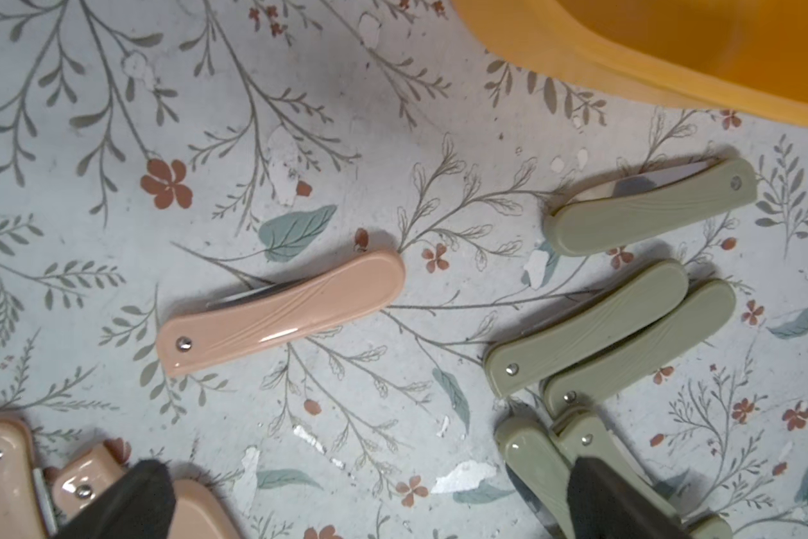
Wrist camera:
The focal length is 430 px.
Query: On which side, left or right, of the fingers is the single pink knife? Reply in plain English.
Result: Confirmed: left.
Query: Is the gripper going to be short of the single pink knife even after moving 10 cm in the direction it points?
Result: no
